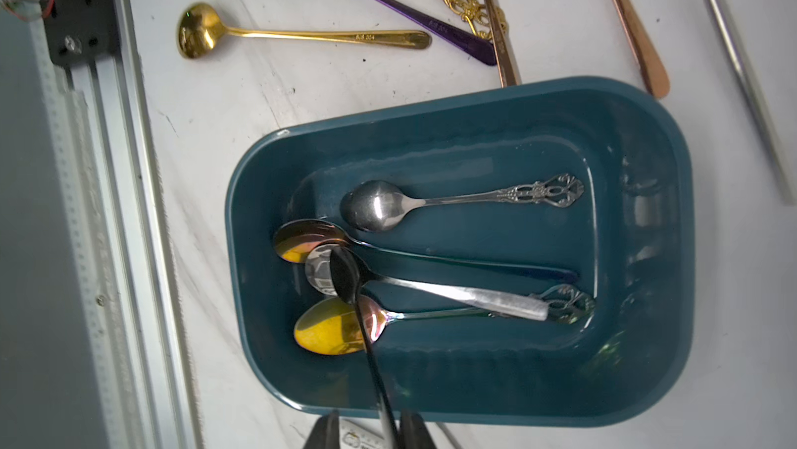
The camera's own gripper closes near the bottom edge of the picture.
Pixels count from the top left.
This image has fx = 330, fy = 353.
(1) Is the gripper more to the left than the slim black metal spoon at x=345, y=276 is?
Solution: No
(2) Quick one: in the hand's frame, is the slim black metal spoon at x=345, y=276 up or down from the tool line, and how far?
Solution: Down: 1.6 in
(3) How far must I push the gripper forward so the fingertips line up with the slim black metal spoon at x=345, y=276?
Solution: 5.7 in
